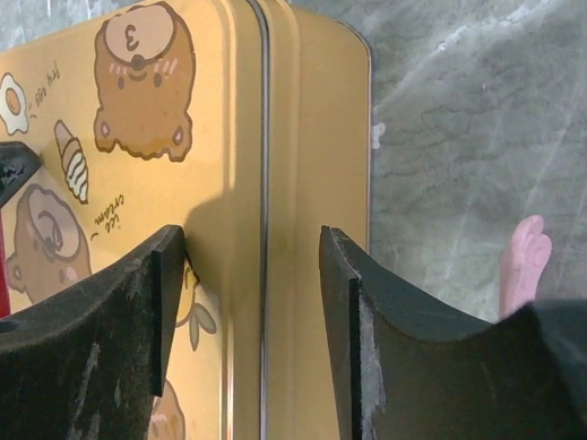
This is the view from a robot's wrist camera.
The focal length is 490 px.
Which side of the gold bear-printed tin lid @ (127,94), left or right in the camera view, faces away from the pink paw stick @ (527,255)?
left

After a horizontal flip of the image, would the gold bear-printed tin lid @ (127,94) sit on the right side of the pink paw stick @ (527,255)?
yes

